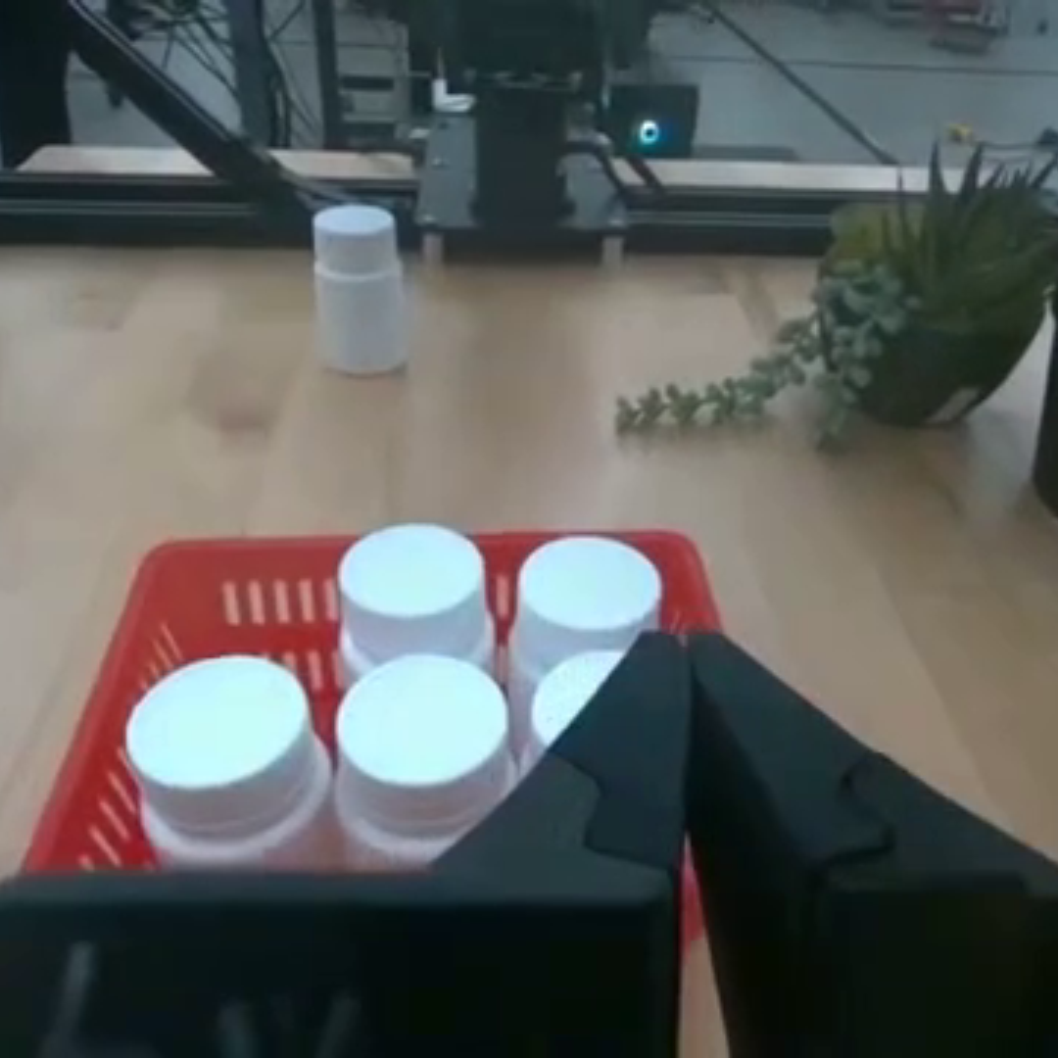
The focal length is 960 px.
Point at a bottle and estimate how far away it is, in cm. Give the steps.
Pixel: (227, 759)
Edge pixels: (131, 767), (327, 760)
Span in the image = sqrt((327 - 131)^2 + (767 - 760)^2) = 196 px
Real span ≈ 3.9 cm
Depth = focal length * real span / span in the image = 960 * 3.9 / 196 = 19.1 cm
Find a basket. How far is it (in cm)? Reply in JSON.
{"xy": [233, 598], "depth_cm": 27.1}
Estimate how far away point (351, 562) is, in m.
0.244
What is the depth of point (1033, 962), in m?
0.039
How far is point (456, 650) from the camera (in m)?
0.238
